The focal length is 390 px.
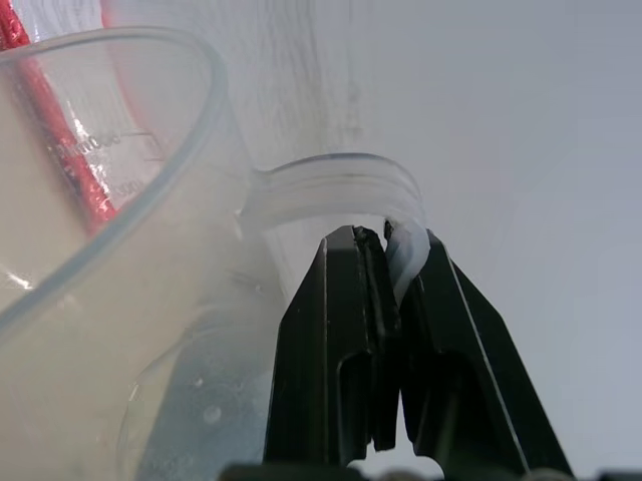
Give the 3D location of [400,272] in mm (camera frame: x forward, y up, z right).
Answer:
(67, -6, 14)

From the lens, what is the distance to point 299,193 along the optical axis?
0.071 metres

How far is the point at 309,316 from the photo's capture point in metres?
0.061

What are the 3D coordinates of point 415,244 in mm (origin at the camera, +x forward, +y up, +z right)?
(68, -1, 16)

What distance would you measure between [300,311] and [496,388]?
1.20 inches

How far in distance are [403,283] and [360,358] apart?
0.052 ft

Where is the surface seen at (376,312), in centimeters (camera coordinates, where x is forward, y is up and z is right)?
(6.1, -1.2, 0.9)

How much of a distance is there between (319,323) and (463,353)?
21 mm

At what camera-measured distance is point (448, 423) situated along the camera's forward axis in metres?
0.060

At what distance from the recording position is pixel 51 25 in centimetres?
15.2

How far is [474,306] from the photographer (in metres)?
0.067

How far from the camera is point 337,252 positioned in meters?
0.070

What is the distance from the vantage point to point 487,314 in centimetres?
6.7

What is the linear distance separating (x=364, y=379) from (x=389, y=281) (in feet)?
0.053

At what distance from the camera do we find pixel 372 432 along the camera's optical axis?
0.218 ft

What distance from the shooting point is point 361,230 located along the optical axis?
0.075 m

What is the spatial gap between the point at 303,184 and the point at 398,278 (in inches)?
0.93
